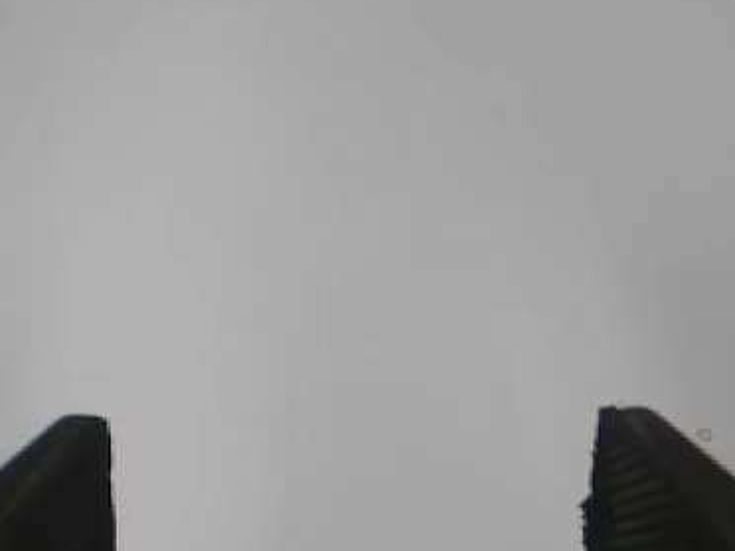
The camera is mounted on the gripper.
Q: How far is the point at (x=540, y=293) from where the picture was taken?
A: Approx. 16.9in.
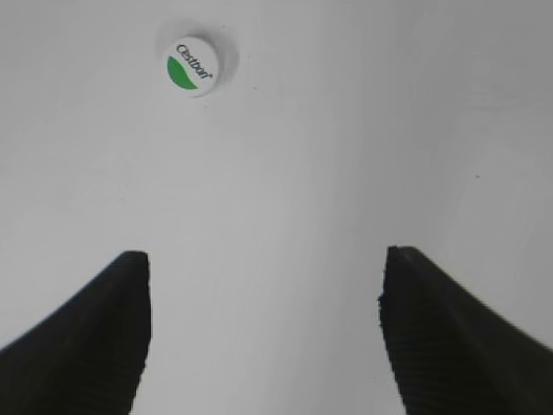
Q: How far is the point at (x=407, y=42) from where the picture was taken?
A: Approx. 10.1in.
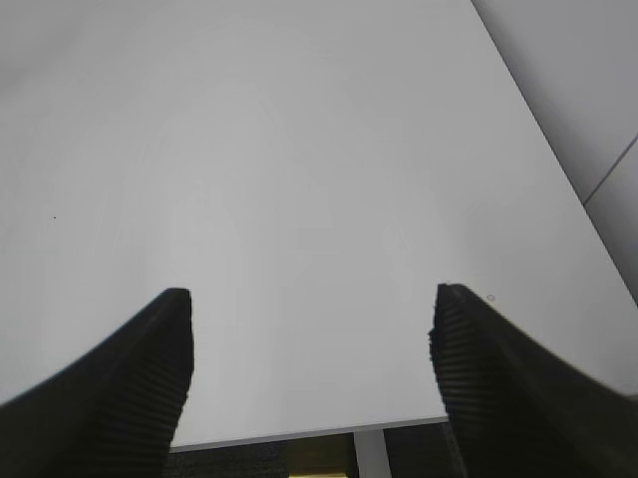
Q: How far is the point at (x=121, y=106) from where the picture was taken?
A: Approx. 19.5in.
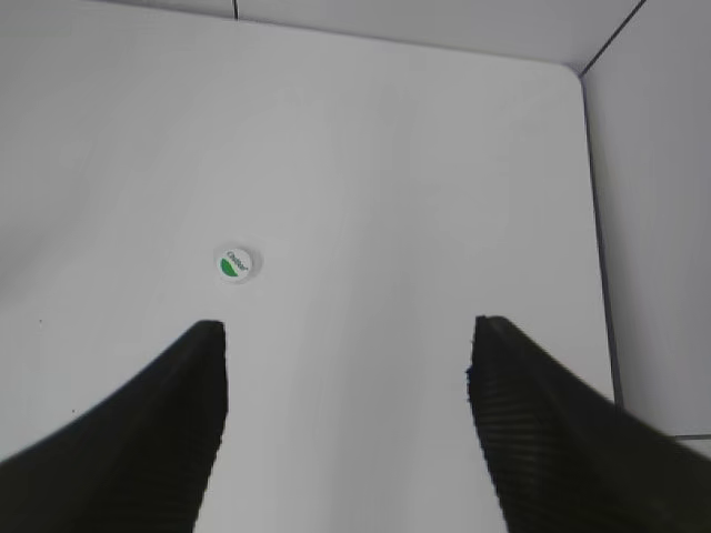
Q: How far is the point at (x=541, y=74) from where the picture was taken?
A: Approx. 23.1in.
